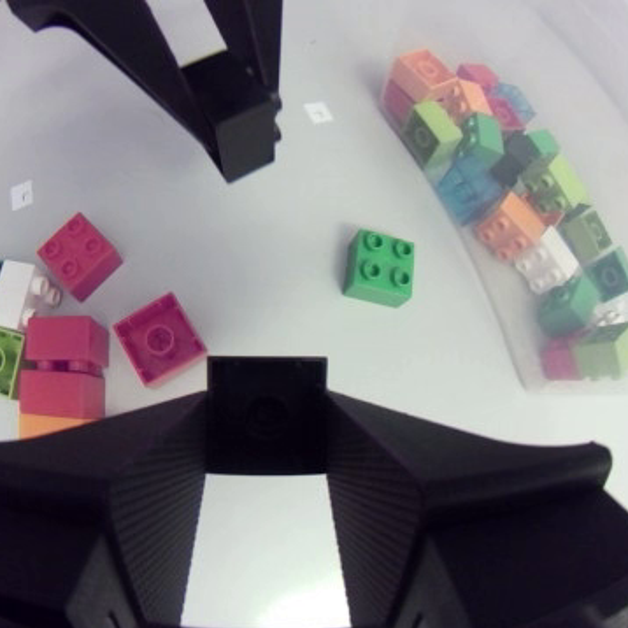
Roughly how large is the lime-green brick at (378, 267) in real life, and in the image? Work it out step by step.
Real size ≈ 3.3 cm
Edges: (348, 261), (411, 275)
Size in the image = sqrt((411 - 348)^2 + (275 - 261)^2) = 65 px
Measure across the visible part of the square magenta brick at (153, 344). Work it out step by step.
Real size ≈ 3.2 cm
Edges: (130, 358), (189, 323)
Size in the image = sqrt((189 - 130)^2 + (358 - 323)^2) = 69 px
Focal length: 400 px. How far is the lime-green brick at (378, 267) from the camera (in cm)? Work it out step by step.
Distance = focal length * real size / size in the image = 400 * 3.3 / 65 = 20.3 cm
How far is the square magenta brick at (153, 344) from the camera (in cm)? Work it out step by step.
Distance = focal length * real size / size in the image = 400 * 3.2 / 69 = 18.6 cm
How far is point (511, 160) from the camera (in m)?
0.16
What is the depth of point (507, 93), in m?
0.14
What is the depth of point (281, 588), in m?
0.16
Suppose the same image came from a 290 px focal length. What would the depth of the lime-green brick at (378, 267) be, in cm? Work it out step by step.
Distance = focal length * real size / size in the image = 290 * 3.3 / 65 = 14.7 cm
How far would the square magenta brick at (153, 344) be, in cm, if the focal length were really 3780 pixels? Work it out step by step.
Distance = focal length * real size / size in the image = 3780 * 3.2 / 69 = 175.3 cm
